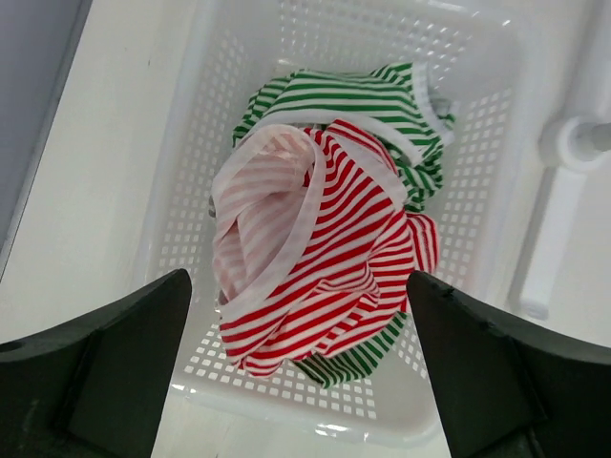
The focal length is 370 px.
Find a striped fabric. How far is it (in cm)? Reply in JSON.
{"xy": [329, 286], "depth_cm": 22.6}
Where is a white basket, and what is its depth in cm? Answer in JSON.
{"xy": [478, 50], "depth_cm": 30.0}
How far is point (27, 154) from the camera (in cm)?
40.4
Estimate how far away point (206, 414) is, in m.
0.394
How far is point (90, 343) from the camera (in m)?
0.079
